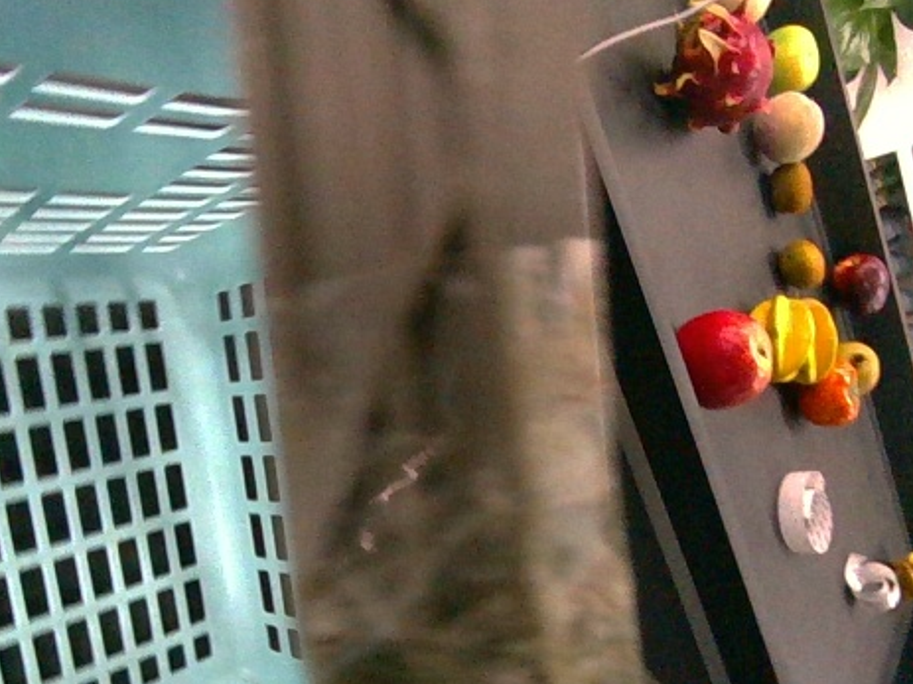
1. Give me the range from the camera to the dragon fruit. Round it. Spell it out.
thirty-one inches
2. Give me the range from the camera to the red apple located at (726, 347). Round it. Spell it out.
twenty-nine inches
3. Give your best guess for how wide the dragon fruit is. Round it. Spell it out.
four inches
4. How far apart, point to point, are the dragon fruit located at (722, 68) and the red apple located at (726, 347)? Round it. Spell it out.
eleven inches
